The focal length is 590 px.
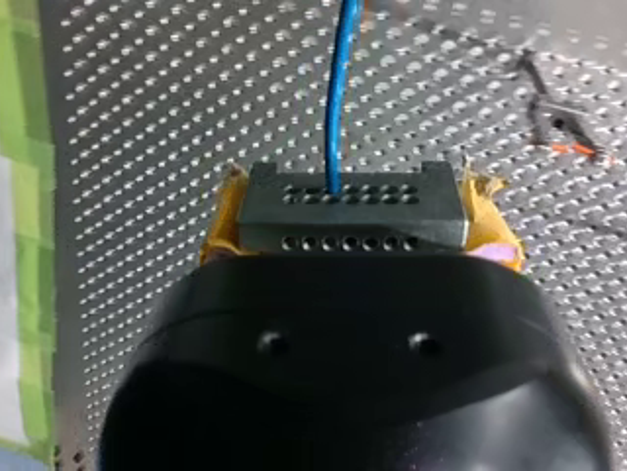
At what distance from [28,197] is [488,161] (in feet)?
1.39

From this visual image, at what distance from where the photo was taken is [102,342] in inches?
25.67

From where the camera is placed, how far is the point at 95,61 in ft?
1.58

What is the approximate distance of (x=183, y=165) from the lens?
1.698ft

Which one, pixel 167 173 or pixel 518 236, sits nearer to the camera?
pixel 518 236

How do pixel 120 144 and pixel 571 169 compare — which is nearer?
pixel 571 169

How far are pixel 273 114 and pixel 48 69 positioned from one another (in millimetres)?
191

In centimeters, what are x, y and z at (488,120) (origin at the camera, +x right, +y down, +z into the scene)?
(13.3, -8.7, 44.4)

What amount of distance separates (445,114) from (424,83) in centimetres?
3.0

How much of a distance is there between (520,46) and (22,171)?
445mm

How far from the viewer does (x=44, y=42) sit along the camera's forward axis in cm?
48.3

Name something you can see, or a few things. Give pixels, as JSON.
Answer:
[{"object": "connector", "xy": [355, 209]}]

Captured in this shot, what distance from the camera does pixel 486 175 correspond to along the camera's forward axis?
459mm

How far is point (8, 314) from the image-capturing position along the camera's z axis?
26.06 inches

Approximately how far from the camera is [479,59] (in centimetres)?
42.4

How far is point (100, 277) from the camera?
1.981 feet

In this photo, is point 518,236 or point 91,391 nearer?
point 518,236

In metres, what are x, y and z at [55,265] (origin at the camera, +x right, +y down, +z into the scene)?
(-0.261, 0.031, 0.607)
